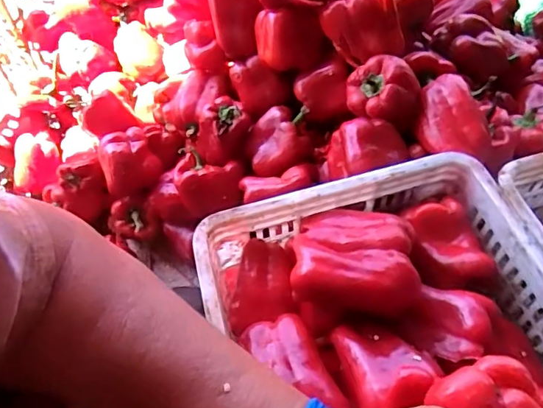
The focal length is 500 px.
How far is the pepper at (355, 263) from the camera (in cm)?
55.6
